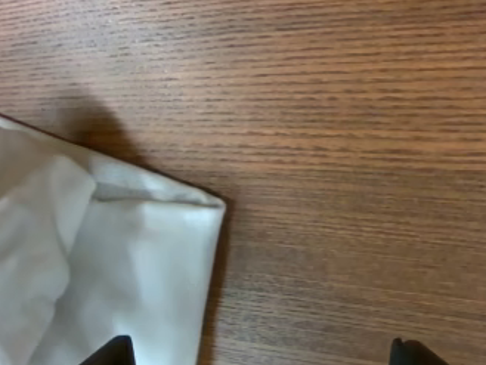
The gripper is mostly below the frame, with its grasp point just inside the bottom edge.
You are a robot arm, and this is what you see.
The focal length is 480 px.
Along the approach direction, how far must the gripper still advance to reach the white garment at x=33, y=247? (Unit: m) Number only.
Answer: 0.095
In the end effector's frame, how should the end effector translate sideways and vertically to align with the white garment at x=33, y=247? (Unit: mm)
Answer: left by 99 / down by 34
